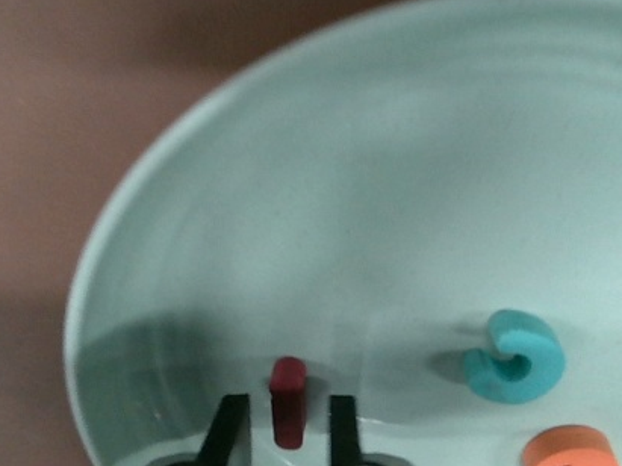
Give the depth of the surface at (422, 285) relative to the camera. 14.1cm
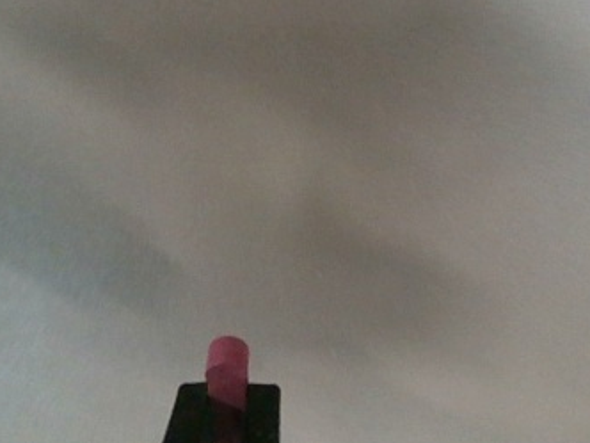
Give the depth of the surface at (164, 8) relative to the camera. 14.3cm
